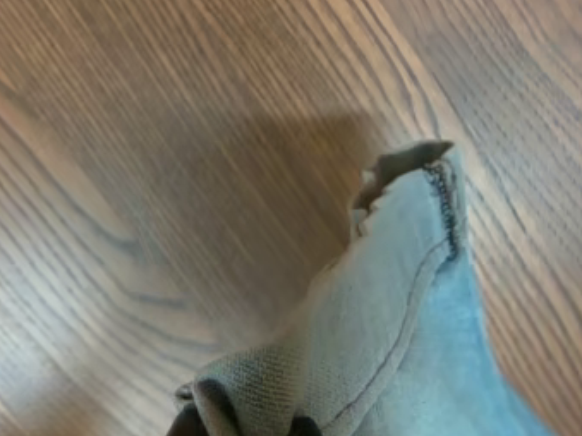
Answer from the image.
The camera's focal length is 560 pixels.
The direct distance between the surface at x=327, y=12 and the surface at x=43, y=423 works out to 25.9 centimeters.
The surface at x=213, y=42 and the surface at x=84, y=69 sit about 6.3 centimeters from each other.
From the look of it, the surface at x=213, y=42 is 26.1 centimeters from the camera.
The depth of the surface at x=43, y=423 is 29.3 centimeters.
In camera coordinates, the surface at x=84, y=69 has a depth of 26.1 centimeters.
From the surface at x=414, y=28 to the surface at x=124, y=60 it is 13.5 centimeters.
The surface at x=124, y=60 has a depth from the camera of 26.1 centimeters.
